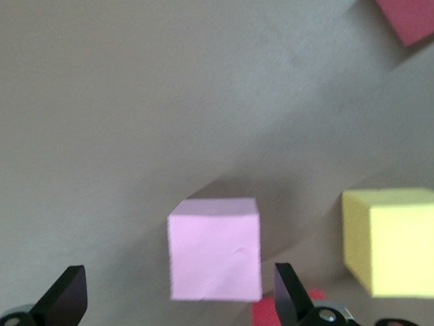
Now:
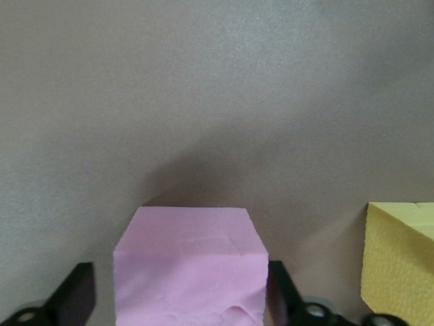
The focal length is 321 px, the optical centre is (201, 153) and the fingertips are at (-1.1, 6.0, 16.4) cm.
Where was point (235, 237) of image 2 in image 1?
[241, 209]
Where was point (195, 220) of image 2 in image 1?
[219, 204]
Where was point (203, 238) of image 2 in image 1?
[221, 210]
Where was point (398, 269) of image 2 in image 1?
[357, 231]
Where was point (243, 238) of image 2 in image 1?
[246, 209]
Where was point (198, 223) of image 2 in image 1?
[220, 204]
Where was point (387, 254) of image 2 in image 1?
[352, 224]
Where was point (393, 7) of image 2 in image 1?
[344, 57]
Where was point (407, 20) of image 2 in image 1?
[354, 64]
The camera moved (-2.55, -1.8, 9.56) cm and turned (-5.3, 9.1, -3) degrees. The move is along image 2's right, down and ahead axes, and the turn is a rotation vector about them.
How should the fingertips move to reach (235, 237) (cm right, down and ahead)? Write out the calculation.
Match in image 1: (241, 209)
Lens distortion: small
Without the rotation = (241, 209) rotated by (5.3, -9.1, 3) degrees = (187, 179)
Shift in y = 179 - 237 = -58 px
Pixels from centre = 179 - 153 = 26 px
Depth = (focal length · move down - pixels from centre · move ahead) / shift = (321 · (-1.8) - 26 · 9.56) / (-58) = (-577.8 - 248.56) / (-58) = -826.36 / (-58) = 14.2 cm
Right of the camera = (x - centre x) · depth / focal length = (235 - 201) · 14.2 / 321 = 1.5 cm
Down from the camera = (y - centre y) · depth / focal length = (237 - 153) · 14.2 / 321 = 3.7 cm
Offset = (right, down, depth) - fingertips = (1.5, 3.7, 14.2) - (-1.1, 6.0, 16.4) = (2.6, -2.3, -2.2) cm
Between the fingers? no
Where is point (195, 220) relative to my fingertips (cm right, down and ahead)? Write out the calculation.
Match in image 1: (219, 204)
Lens distortion: small
Without the rotation = (219, 204) rotated by (5.3, -9.1, 3) degrees = (166, 174)
Shift in y = 174 - 220 = -46 px
Pixels from centre = 174 - 153 = 21 px
Depth = (focal length · move down - pixels from centre · move ahead) / shift = (321 · (-1.8) - 21 · 9.56) / (-46) = (-577.8 - 200.76) / (-46) = -778.56 / (-46) = 16.9 cm
Right of the camera = (x - centre x) · depth / focal length = (195 - 201) · 16.9 / 321 = -0.3 cm
Down from the camera = (y - centre y) · depth / focal length = (220 - 153) · 16.9 / 321 = 3.5 cm
Offset = (right, down, depth) - fingertips = (-0.3, 3.5, 16.9) - (-1.1, 6.0, 16.4) = (0.8, -2.5, 0.5) cm
Between the fingers? no
